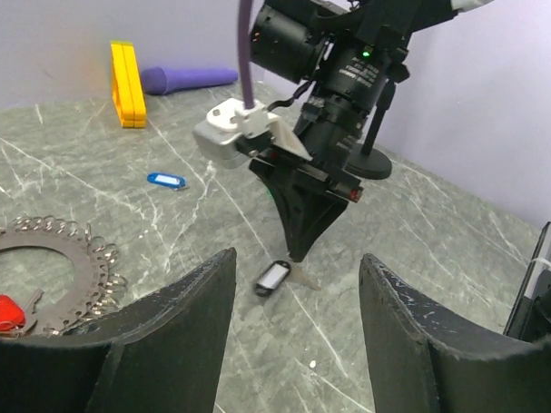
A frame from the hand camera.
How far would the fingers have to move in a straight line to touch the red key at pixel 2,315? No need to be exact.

11 in

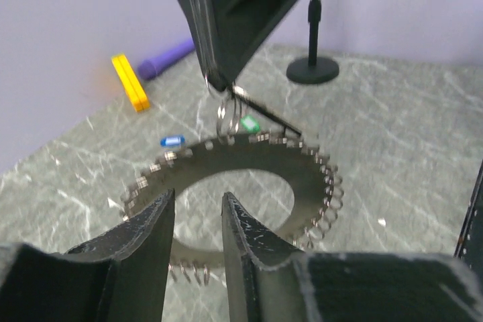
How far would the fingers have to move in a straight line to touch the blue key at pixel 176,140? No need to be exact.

16 in

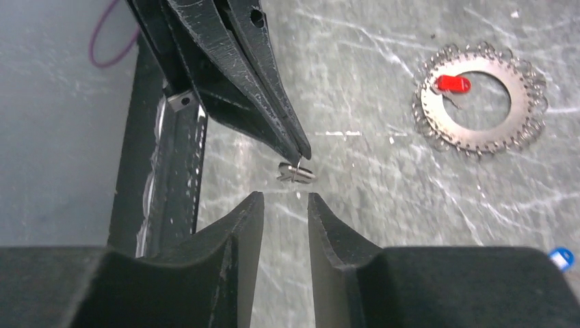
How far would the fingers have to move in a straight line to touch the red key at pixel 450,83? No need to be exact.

14 in

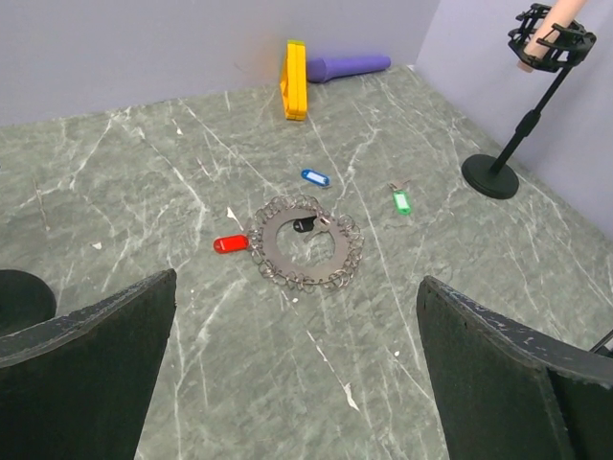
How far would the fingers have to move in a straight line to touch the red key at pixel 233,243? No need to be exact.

17 in

